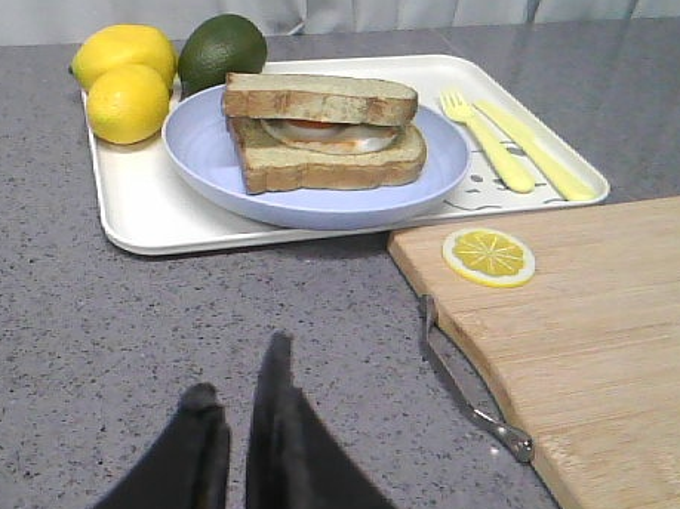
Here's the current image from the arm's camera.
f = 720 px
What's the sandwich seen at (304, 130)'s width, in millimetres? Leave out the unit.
80
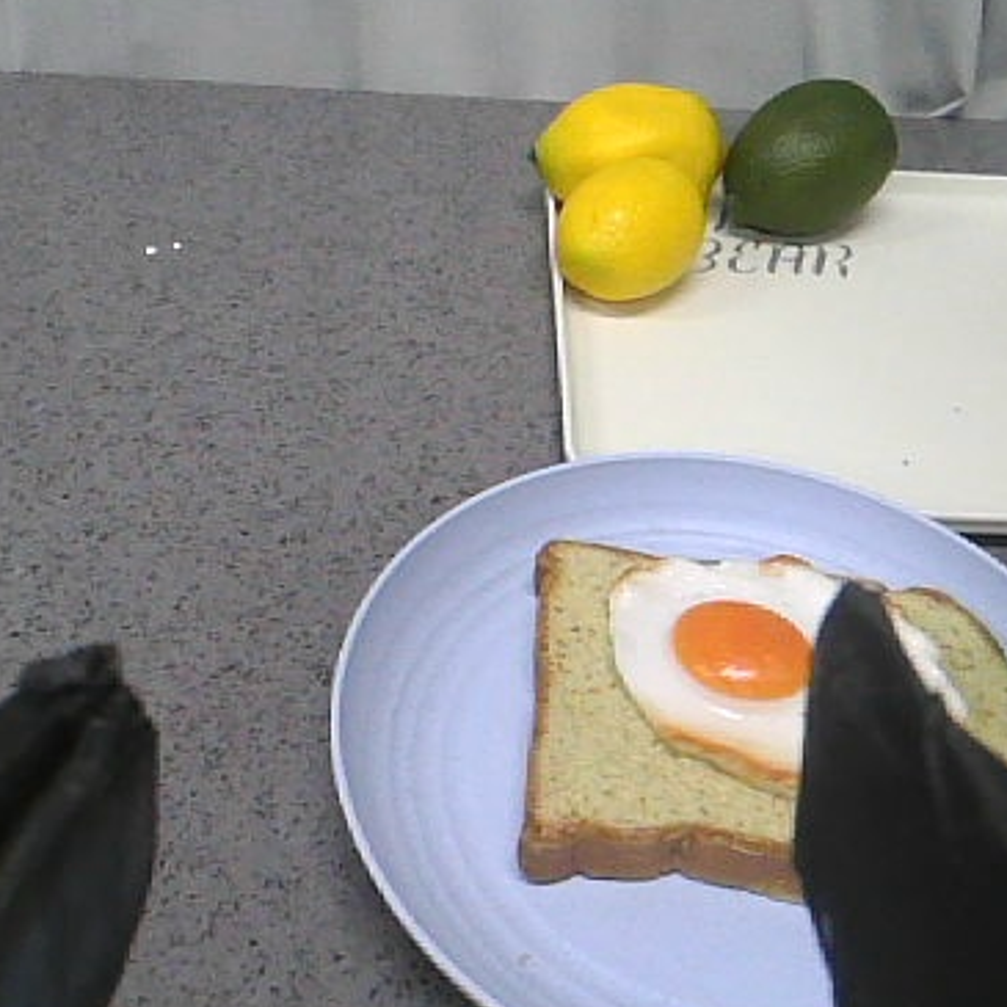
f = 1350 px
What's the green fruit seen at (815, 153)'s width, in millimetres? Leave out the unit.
80
